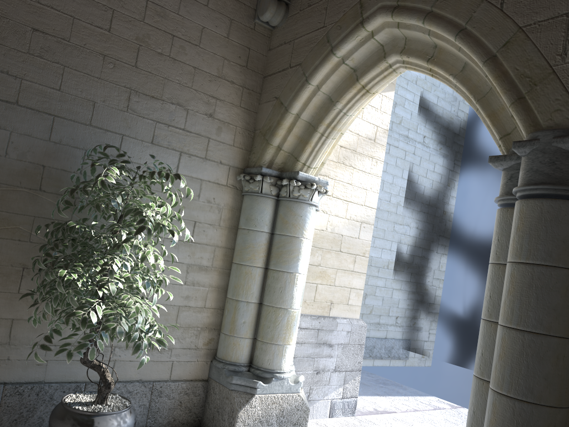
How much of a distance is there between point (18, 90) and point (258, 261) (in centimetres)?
163

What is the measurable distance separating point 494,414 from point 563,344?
1.12 ft

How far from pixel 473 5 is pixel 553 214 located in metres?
1.01

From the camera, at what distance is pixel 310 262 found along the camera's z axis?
3732mm

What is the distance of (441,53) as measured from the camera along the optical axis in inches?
94.5

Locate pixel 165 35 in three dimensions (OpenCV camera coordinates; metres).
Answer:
(-0.71, -1.20, 2.95)

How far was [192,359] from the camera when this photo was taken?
3.18 meters

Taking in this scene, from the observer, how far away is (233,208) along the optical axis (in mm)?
3295

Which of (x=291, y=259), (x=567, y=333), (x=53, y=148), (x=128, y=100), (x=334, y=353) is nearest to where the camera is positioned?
(x=567, y=333)

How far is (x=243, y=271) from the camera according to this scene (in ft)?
10.4

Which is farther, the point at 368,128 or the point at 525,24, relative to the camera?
the point at 368,128

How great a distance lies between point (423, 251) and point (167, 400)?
8.25ft

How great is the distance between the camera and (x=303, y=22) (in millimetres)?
3105

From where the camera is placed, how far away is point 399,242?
4594 millimetres

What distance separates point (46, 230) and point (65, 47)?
1.00 m

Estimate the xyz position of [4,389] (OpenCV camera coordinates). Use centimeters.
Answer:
(-143, 78, 252)

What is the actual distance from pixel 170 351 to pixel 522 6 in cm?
258

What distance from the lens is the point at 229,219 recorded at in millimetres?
3282

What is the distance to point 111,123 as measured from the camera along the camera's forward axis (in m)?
2.79

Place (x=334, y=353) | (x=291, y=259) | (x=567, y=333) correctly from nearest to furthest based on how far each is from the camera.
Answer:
(x=567, y=333) < (x=291, y=259) < (x=334, y=353)

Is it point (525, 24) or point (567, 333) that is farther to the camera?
point (525, 24)

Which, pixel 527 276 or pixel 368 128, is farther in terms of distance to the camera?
pixel 368 128

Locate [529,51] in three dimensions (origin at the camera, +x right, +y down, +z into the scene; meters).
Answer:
(0.93, -0.70, 1.87)
